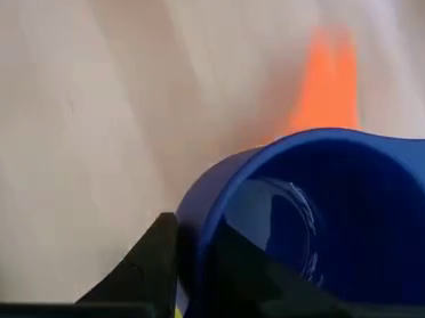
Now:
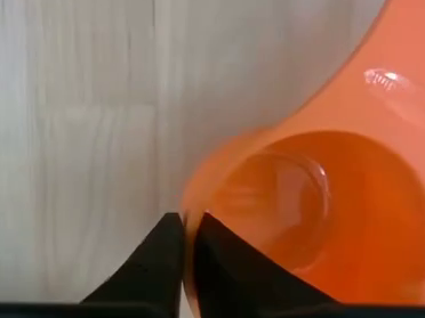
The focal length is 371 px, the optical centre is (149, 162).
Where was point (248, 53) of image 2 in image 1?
[244, 55]
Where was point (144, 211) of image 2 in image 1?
[224, 158]
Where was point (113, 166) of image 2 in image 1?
[199, 141]
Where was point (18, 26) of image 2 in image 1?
[122, 88]
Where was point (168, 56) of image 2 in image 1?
[205, 73]
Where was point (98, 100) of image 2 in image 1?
[178, 110]
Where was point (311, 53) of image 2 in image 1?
[276, 43]
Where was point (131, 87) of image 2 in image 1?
[192, 96]
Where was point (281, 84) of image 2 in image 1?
[267, 65]
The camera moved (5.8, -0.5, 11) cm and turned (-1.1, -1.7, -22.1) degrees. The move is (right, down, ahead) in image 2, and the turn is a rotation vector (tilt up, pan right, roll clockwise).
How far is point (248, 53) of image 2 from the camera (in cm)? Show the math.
Match in image 1: (244, 55)
Lens distortion: small
Corrected for the turn = (244, 55) rotated by (1.1, 1.7, 22.1) degrees = (291, 93)
Disparity in x = 291 - 248 = 43 px
Pixels from centre = 291 - 149 = 142 px
Depth = (focal length * move right - pixels from centre * move ahead) / disparity = (371 * 5.8 - 142 * 11) / 43 = (2151.8 - 1562) / 43 = 589.8 / 43 = 13.7 cm
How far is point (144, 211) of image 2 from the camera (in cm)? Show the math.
Match in image 1: (224, 158)
Lens distortion: small
Corrected for the turn = (224, 158) rotated by (1.1, 1.7, 22.1) degrees = (233, 182)
Disparity in x = 233 - 144 = 89 px
Pixels from centre = 233 - 149 = 84 px
Depth = (focal length * move right - pixels from centre * move ahead) / disparity = (371 * 5.8 - 84 * 11) / 89 = (2151.8 - 924) / 89 = 1227.8 / 89 = 13.8 cm
